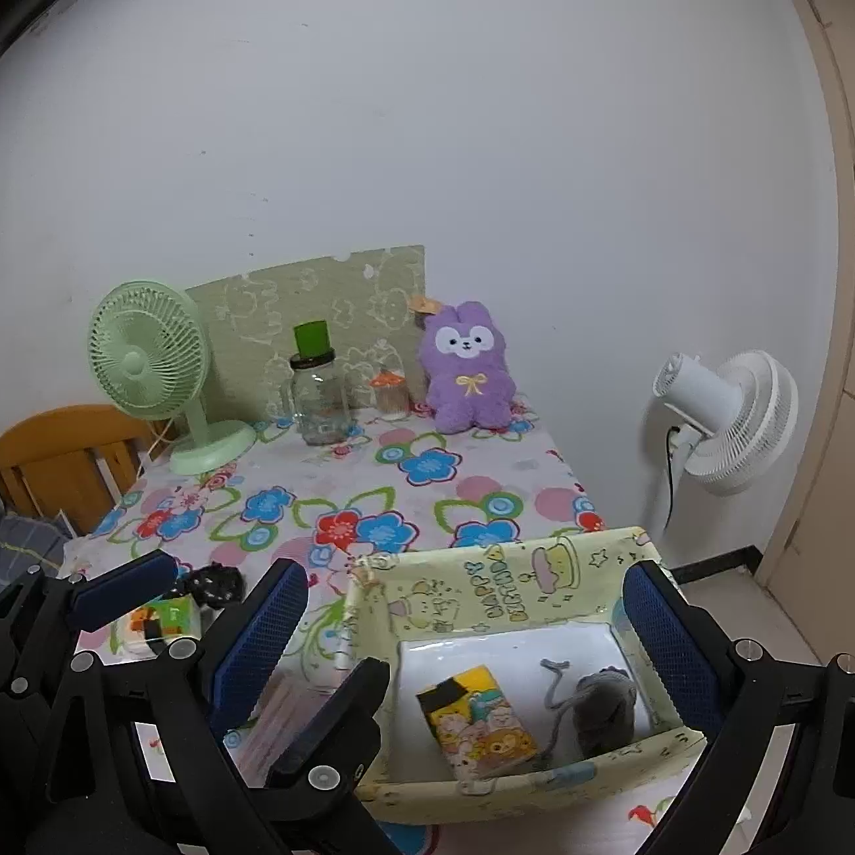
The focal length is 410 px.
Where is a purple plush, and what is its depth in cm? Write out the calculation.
Pixel: (462, 348)
Opposite edges: (428, 374), (504, 361)
Span in pixels = √((504 - 428)² + (374 - 361)²) = 77 px
Actual span ≈ 12.1 cm
Distance = focal length × actual span / span in pixels = 410 × 12.1 / 77 = 64.4 cm
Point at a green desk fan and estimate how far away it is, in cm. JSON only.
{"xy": [147, 339], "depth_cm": 40.7}
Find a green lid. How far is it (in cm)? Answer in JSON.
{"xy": [312, 337], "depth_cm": 53.9}
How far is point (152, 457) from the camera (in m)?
0.668
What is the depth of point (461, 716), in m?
0.210
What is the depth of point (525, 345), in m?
0.719
